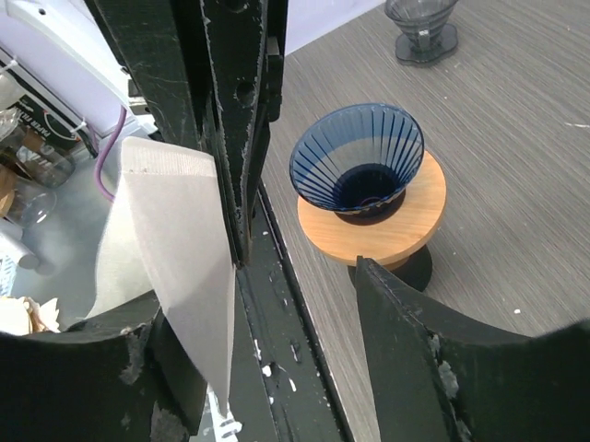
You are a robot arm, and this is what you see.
> Estimate how far from the lens the spot at pixel x=257, y=50 is. Tell me briefly.
Estimated at 125 millimeters.
> The spot at pixel x=405, y=123 and the spot at pixel x=245, y=423: distance? Tell me briefly.
Around 327 millimeters.
> I'd like to know the distance between the spot at pixel x=193, y=216 and the spot at pixel x=471, y=138. Tell me briefly.
About 437 millimeters apart.
> Can you tell how far the spot at pixel x=70, y=158 is from the camera? Tell me briefly.
762 millimeters, roughly.
> How far is the spot at pixel x=471, y=138 from me, looking through this camera? Tell me briefly.
Around 451 millimeters.
> Tell me the distance between the camera and the spot at pixel x=405, y=123. Tell me briefly.
Approximately 252 millimeters.
